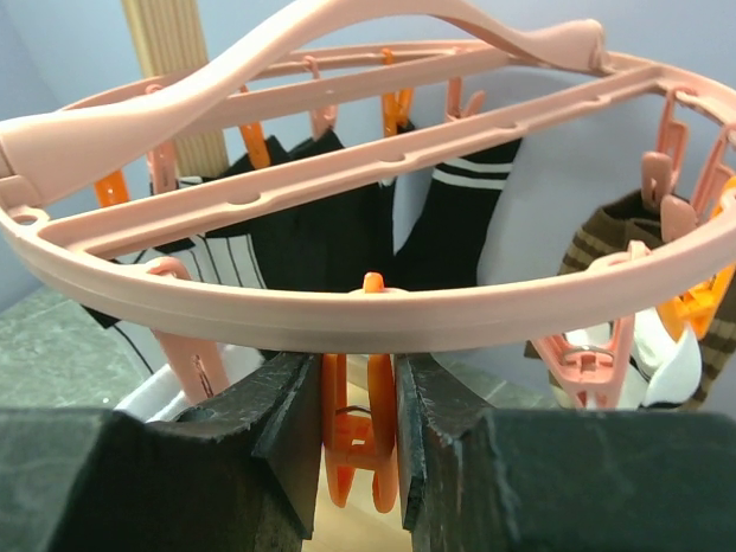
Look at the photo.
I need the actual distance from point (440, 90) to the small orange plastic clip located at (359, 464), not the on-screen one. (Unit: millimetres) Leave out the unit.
348
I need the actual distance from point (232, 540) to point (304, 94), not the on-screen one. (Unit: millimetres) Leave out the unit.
222
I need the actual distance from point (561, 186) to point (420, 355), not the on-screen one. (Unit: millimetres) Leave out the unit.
347
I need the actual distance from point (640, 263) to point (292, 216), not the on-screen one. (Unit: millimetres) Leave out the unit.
291
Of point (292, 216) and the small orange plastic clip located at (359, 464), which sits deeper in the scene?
point (292, 216)
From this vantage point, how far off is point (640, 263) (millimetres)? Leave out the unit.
120
